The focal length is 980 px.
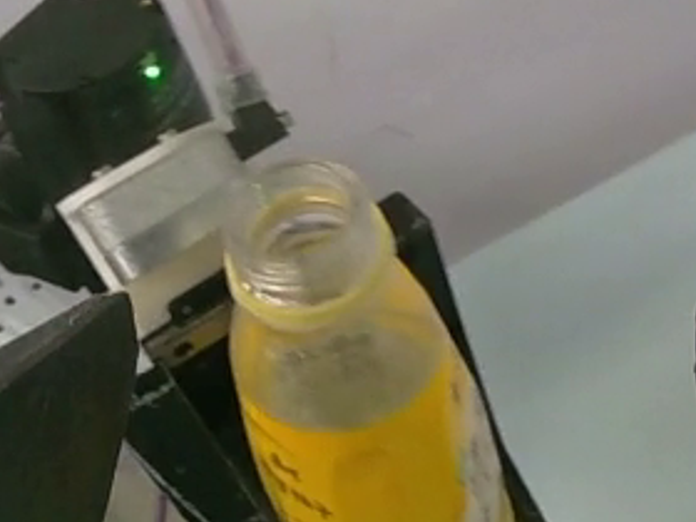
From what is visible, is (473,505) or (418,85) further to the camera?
(418,85)

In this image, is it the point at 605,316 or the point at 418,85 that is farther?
the point at 418,85

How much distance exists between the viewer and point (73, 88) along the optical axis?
0.315 meters

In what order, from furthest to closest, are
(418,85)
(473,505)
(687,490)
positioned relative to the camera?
(418,85) > (687,490) > (473,505)

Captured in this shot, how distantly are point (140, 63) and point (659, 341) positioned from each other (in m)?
0.487

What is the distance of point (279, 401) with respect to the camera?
198mm

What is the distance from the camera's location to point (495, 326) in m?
0.795

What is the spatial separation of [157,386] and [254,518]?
55 mm

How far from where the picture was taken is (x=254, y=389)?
0.203 m

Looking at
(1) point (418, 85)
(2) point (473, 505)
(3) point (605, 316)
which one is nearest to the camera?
(2) point (473, 505)

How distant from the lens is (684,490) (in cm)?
59.4

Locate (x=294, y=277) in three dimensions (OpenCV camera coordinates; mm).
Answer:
(-10, 3, 180)

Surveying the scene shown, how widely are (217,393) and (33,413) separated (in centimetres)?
18.4

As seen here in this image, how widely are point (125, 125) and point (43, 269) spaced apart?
0.112 meters

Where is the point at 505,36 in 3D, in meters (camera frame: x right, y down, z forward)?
(0.136, -0.194, 0.822)

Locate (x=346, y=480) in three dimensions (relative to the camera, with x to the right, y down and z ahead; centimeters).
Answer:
(0.0, 4.7, 21.4)

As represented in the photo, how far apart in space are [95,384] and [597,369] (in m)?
0.612

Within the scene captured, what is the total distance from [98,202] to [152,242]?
0.056ft

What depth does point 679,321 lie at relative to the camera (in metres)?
0.691

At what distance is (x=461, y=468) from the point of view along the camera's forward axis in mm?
225

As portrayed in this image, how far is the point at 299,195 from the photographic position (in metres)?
0.187

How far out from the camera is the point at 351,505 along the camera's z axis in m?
0.220

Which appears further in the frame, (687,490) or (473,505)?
(687,490)
